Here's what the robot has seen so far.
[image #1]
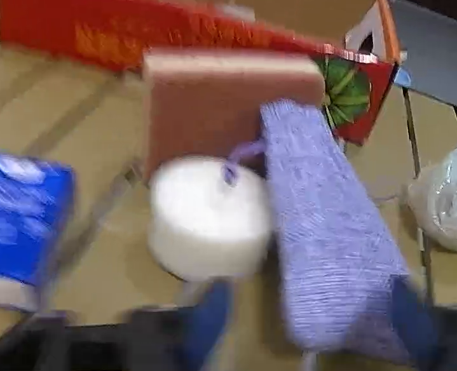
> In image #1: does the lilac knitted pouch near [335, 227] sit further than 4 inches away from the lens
yes
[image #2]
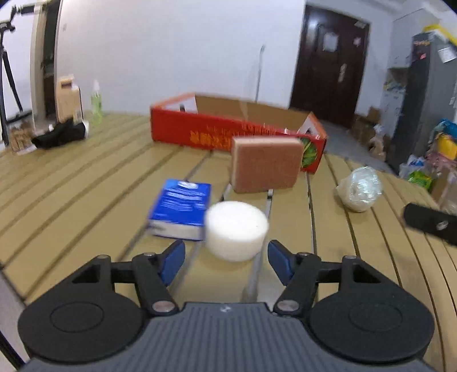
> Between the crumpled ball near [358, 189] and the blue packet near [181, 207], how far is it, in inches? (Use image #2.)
My estimate is 9.1 inches.
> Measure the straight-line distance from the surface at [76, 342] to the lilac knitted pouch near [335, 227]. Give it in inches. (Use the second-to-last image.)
It comes to 4.6 inches.
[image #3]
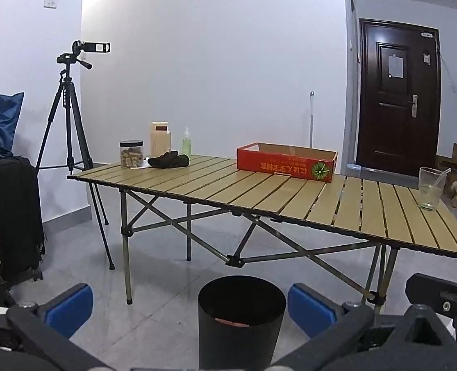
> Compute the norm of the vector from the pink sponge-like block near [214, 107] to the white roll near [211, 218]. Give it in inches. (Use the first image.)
Around 2.6 inches.
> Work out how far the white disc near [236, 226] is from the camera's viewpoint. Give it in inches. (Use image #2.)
Somewhere near 7.2 inches.
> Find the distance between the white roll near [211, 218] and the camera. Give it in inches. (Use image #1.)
Close to 8.3 inches.
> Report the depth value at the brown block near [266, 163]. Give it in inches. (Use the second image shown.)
Roughly 11.0 inches from the viewpoint.
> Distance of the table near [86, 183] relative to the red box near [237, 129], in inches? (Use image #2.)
Estimated: 10.2 inches.
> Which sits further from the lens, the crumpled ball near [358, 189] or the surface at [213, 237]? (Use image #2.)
The crumpled ball near [358, 189] is the farther one.
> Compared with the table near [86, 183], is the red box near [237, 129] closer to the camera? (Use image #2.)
no
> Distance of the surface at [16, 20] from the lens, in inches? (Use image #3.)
The camera is 45.0 inches from the surface at [16, 20].
